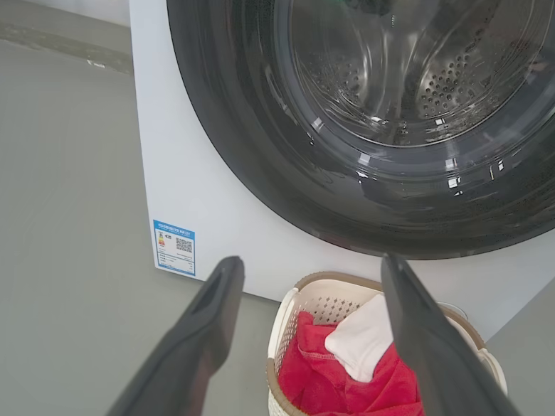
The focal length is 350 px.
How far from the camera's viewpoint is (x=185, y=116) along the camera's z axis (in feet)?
1.406

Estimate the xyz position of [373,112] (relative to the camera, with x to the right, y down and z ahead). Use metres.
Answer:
(0.117, -0.116, 0.419)

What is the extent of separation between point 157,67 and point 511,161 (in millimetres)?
409

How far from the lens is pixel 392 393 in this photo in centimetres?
39.2

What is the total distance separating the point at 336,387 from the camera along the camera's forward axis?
46.2 centimetres

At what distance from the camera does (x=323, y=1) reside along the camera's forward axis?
0.354 m

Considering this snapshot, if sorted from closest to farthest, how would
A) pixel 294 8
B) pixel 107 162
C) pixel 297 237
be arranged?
pixel 294 8 → pixel 297 237 → pixel 107 162

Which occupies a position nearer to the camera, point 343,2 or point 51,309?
point 343,2

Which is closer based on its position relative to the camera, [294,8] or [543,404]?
[294,8]

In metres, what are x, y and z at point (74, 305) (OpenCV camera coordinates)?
(-0.297, 0.144, 0.525)

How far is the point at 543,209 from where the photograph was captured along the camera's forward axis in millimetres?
358

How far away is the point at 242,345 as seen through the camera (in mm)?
526

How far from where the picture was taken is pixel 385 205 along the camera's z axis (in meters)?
0.423

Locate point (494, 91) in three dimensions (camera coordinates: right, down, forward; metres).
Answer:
(0.236, -0.128, 0.361)

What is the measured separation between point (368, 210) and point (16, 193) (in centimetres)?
62.6

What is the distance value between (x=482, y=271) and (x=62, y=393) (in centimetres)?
57.9

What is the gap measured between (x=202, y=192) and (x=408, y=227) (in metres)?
0.278

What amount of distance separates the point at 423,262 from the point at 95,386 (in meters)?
0.477

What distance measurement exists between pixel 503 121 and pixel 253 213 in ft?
1.075

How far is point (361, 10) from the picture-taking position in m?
0.363

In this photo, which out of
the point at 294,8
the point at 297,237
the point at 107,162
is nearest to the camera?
the point at 294,8

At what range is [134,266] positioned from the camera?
1.952 feet

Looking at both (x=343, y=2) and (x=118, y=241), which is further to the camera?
(x=118, y=241)
